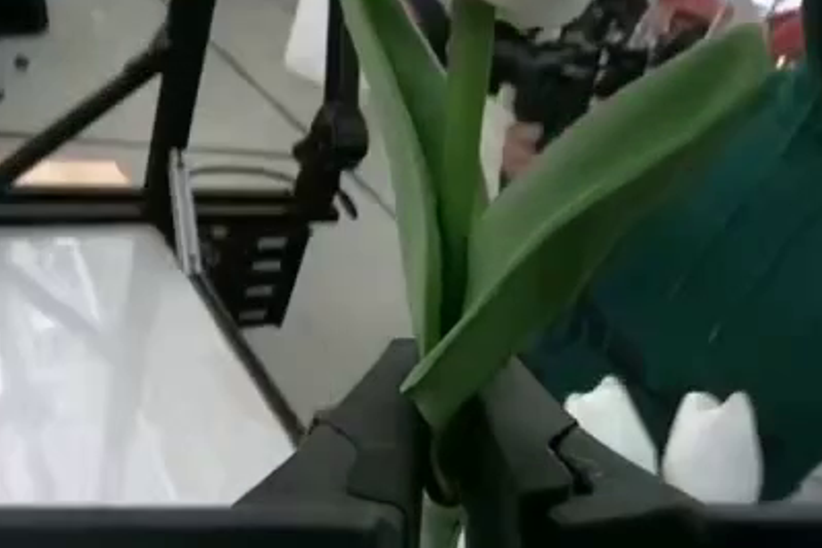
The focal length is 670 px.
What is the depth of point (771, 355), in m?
0.643
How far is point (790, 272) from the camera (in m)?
0.634
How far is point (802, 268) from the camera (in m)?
0.628
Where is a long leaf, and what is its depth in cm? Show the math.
Pixel: (621, 159)
Endpoints: (536, 168), (613, 245)
Apparent size = sqrt((613 - 536)**2 + (245 - 168)**2) = 109 px
Actual size ~ 1.4 cm
Depth = focal length * actual size / apparent size = 670 * 1.4 / 109 = 8.6 cm
